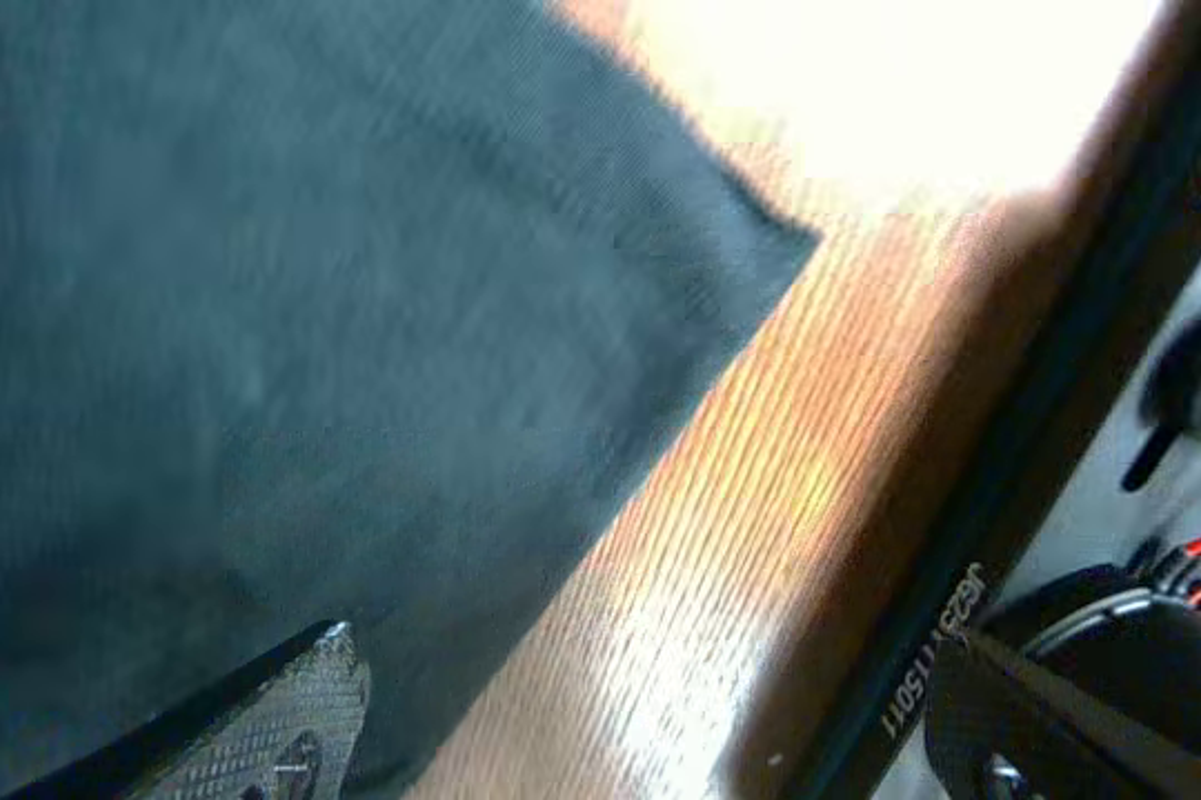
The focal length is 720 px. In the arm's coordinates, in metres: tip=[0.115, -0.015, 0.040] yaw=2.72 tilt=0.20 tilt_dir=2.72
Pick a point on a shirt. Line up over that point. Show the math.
Shirt: pixel (272, 290)
Where the gripper would land: (589, 464)
Offset right in the picture ≈ -0.051 m
Offset up in the picture ≈ 0.038 m
Picture right, in the arm's axes = (cos(yaw), sin(yaw)) = (cos(2.72), sin(2.72)) = (-0.912, 0.409)
Picture up, in the arm's axes = (-sin(yaw), cos(yaw)) = (-0.409, -0.912)
Move = offset right * picture right + offset up * picture up = -0.051 * (-0.912, 0.409) + 0.038 * (-0.409, -0.912) = (0.031, -0.056) m
Goal = tip + move = (0.115, -0.015) + (0.031, -0.056) = (0.146, -0.071) m
Length of the move = sqrt(0.031^2 + (-0.056)^2) = 0.064 m
Lined up before moving (within 0.02 m)? 0.064 >= 0.02, so no
